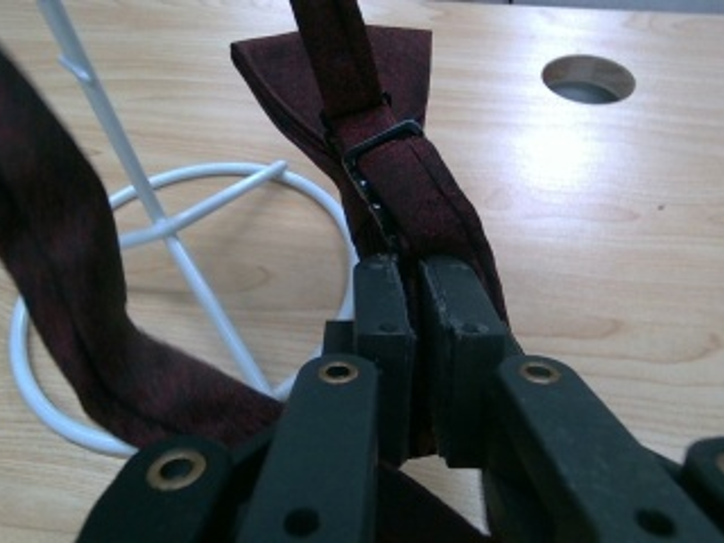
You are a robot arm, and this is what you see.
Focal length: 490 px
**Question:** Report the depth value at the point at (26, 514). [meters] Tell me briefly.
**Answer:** Around 0.149 m.

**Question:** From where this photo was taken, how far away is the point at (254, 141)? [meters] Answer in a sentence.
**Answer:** It's 0.253 m away.

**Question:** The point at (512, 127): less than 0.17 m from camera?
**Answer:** no

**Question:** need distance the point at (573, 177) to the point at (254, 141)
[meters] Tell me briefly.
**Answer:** 0.157 m

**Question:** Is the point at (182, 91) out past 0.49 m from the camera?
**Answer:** no

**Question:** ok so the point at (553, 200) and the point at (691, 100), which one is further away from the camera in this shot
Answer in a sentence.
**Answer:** The point at (691, 100) sits farther back.

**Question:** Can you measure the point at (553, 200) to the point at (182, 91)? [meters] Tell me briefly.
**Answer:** 0.215 m

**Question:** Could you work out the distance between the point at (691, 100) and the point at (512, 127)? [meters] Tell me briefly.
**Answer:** 0.097 m

